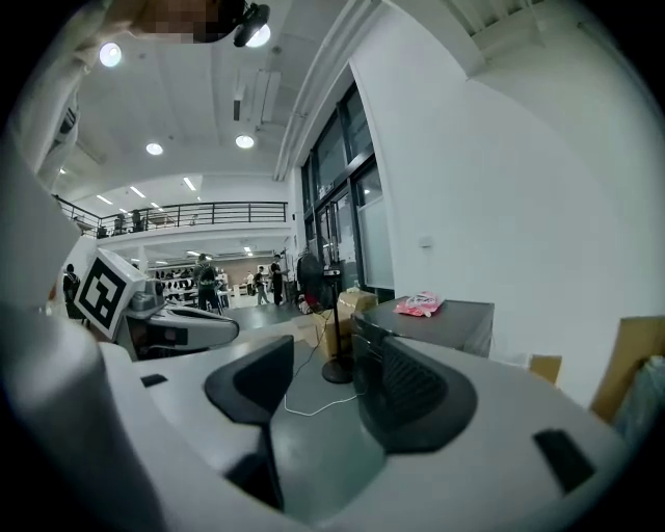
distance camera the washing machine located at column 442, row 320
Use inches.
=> approx. 22.9 in
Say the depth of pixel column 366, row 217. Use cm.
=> approx. 232.8 cm
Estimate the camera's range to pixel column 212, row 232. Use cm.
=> approx. 411.5 cm
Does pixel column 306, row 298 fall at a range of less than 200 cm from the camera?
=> no
